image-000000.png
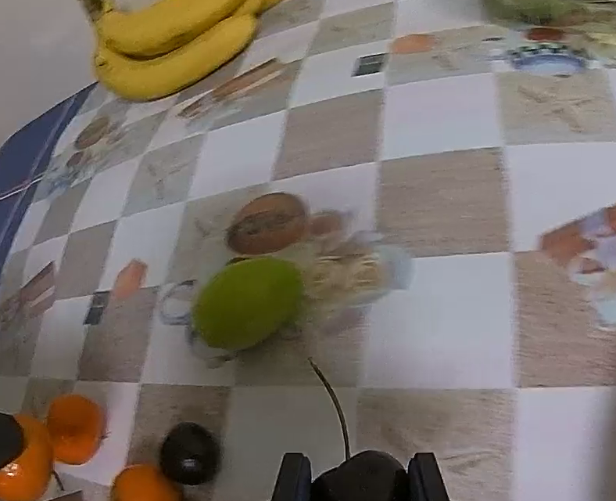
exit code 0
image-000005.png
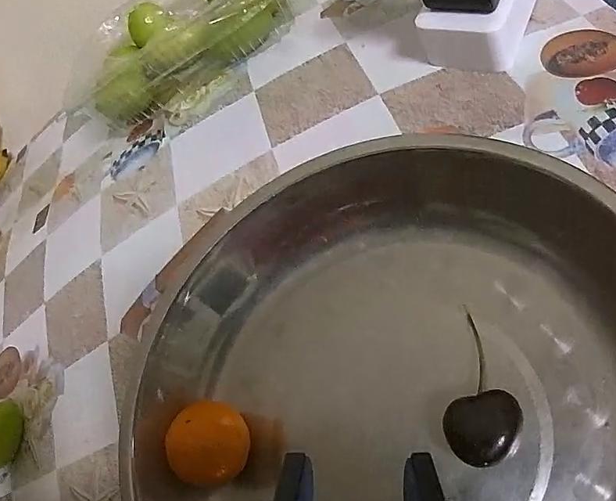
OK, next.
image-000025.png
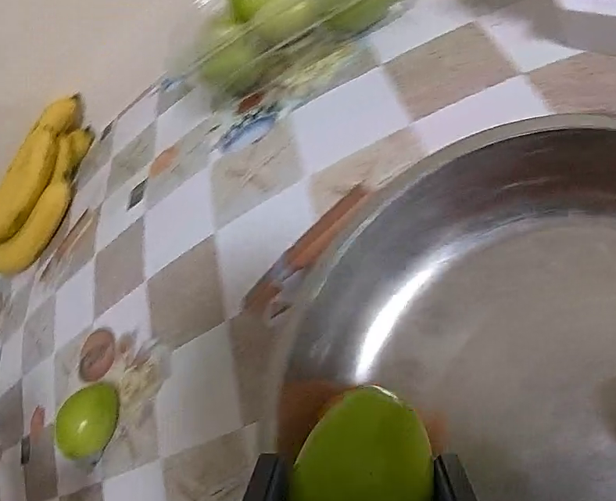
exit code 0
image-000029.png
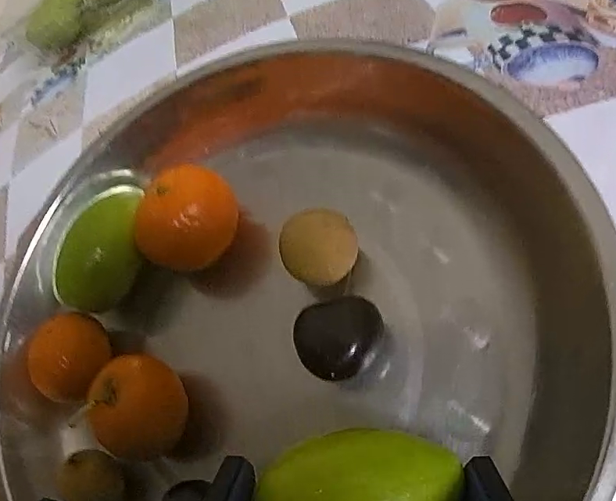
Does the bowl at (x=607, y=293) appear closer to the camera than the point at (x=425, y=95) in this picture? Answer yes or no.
Yes
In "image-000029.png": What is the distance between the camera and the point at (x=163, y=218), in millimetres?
162
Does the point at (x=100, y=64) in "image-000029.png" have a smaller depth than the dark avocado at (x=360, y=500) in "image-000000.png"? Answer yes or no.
No
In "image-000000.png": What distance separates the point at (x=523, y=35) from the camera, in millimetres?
264
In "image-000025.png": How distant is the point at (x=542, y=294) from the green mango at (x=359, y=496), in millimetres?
117
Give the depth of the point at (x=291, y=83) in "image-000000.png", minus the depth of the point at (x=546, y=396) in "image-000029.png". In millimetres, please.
210
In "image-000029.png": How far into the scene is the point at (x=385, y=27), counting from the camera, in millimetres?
210
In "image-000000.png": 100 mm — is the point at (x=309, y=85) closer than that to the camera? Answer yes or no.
No
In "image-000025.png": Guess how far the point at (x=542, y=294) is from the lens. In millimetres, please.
169
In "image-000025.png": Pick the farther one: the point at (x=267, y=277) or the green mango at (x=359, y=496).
point at (x=267, y=277)
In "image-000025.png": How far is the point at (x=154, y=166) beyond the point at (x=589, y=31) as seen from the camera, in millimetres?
181
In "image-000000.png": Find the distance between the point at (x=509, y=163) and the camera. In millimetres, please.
217
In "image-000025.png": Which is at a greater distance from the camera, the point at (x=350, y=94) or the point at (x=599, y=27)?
point at (x=350, y=94)
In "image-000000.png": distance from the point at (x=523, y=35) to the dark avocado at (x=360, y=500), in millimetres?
284
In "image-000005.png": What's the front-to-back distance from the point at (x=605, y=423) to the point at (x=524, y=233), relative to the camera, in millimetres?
36
